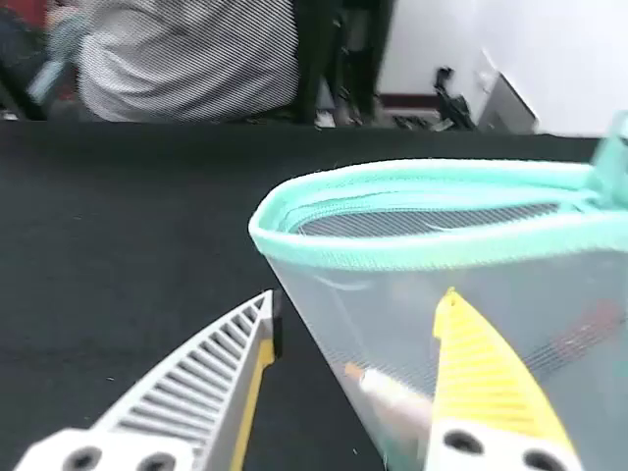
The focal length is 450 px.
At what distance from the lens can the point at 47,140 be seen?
18.04 inches

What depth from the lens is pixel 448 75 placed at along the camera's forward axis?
1.510m

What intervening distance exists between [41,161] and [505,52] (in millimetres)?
1242

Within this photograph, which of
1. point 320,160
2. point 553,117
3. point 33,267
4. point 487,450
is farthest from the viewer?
point 553,117

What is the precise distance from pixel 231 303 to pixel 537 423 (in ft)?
0.938

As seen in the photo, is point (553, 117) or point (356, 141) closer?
point (356, 141)

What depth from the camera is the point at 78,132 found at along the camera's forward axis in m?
0.469

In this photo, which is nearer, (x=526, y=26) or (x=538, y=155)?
(x=538, y=155)

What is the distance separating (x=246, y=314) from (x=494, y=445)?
0.071 metres

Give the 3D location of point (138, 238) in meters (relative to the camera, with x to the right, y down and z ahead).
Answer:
(-0.142, 0.008, 0.384)

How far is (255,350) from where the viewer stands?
0.113m

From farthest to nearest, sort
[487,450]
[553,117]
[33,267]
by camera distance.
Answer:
[553,117]
[33,267]
[487,450]

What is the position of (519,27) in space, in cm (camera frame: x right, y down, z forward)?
(57.8, -54.1, 120.1)

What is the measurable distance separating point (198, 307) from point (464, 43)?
4.633ft

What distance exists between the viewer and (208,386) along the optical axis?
9.5 centimetres

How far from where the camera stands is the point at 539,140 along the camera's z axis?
0.500 metres

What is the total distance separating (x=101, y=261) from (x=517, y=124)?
112.3 centimetres

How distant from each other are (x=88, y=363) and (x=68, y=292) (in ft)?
0.216

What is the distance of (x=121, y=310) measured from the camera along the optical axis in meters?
0.339

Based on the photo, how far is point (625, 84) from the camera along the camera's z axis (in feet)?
2.847

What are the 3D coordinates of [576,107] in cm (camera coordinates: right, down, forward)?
(60.5, -27.2, 99.4)

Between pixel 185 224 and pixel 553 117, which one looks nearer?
pixel 185 224

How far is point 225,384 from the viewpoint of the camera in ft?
0.316
